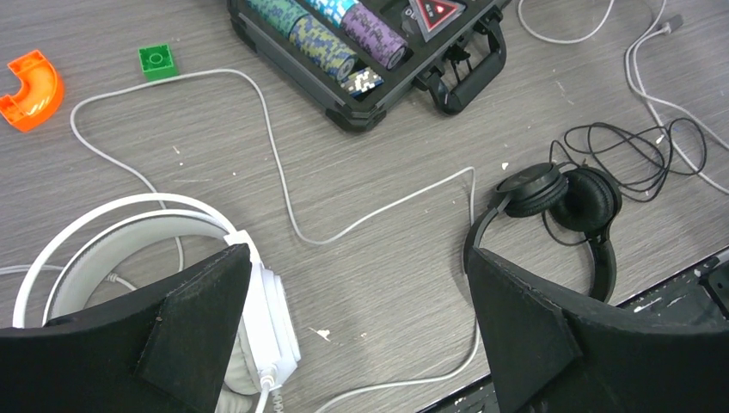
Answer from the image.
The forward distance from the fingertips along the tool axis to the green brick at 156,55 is 30.3 centimetres.
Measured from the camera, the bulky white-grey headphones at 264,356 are 25.6 centimetres away.
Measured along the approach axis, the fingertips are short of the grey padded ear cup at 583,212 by 16.1 centimetres.
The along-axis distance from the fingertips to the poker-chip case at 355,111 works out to 23.5 centimetres.
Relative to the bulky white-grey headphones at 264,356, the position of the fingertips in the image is higher.
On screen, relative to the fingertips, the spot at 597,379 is lower.
